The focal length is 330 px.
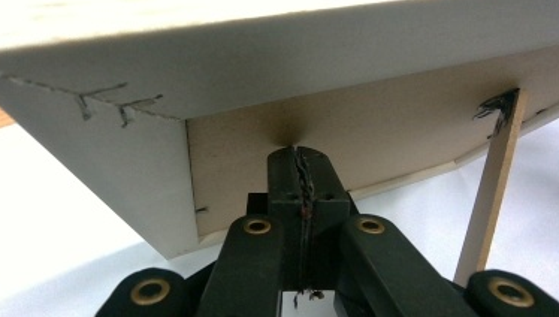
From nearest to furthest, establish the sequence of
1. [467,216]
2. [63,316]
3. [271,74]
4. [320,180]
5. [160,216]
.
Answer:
[271,74]
[320,180]
[160,216]
[63,316]
[467,216]

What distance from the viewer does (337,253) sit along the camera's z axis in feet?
0.272

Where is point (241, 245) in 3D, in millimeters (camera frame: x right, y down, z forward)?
(-8, 18, 66)

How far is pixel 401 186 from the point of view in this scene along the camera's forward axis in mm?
267

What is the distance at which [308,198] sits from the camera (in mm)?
85

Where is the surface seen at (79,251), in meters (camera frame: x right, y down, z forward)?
(-0.133, 0.062, 0.208)

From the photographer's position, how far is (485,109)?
7.19 inches

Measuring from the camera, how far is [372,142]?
16.7cm

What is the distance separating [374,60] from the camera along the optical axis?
0.068 metres

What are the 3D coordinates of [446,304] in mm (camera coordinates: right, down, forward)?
(27, 23, 53)

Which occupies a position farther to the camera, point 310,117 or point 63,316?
point 63,316

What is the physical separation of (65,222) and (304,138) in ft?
0.647

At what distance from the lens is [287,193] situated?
0.084 m

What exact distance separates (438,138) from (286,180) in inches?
5.84

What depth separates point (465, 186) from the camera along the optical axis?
0.904 ft

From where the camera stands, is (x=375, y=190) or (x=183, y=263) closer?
(x=183, y=263)

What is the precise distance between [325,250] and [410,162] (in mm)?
170

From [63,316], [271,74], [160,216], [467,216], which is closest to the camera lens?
[271,74]

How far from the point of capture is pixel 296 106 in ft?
0.305

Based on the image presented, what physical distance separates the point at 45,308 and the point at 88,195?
8.2 cm

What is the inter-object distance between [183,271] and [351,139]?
139 millimetres

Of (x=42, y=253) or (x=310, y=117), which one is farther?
(x=42, y=253)

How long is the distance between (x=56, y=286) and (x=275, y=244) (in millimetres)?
196
